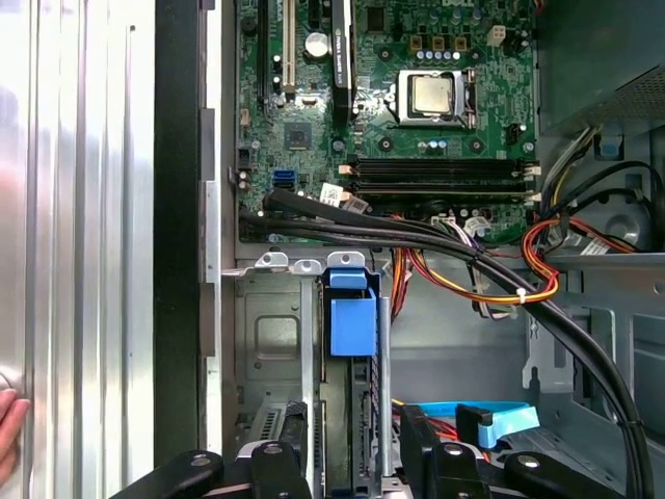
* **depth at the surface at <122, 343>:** 34 cm.
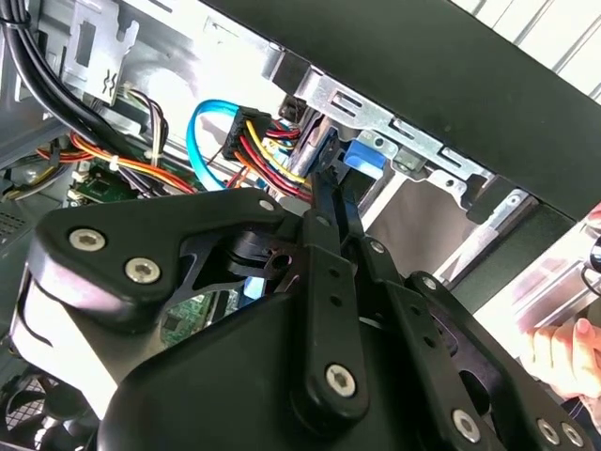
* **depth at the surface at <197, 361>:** 6 cm.
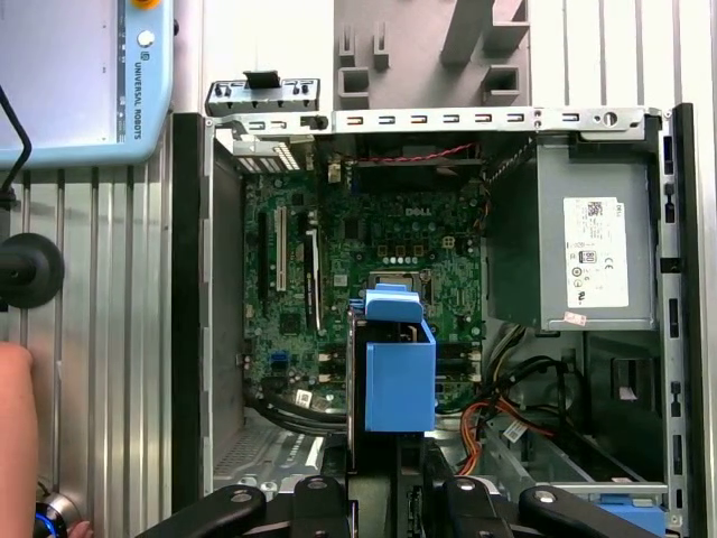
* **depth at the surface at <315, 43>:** 48 cm.
